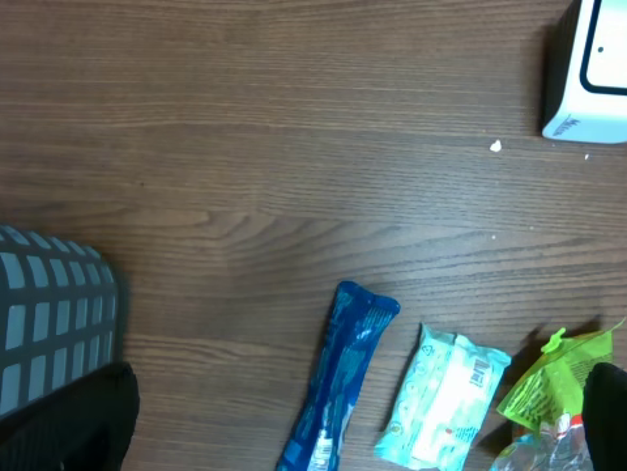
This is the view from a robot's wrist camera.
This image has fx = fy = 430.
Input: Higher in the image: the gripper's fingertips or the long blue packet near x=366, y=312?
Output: The long blue packet near x=366, y=312 is higher in the image.
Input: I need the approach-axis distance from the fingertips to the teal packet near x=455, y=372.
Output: Close to 8.3 inches.
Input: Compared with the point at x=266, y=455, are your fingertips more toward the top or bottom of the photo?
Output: The fingertips are nearer the top of the photo than the point at x=266, y=455.
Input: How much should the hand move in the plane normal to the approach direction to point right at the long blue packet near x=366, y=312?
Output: Go 0.4 inches right and 6.0 inches down.
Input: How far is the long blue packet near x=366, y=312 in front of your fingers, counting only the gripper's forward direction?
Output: 9.4 inches from the fingertips.
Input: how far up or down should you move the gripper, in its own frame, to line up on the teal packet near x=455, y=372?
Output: The gripper should go 7.8 inches down.
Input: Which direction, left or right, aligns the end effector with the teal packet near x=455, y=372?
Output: My answer: right.
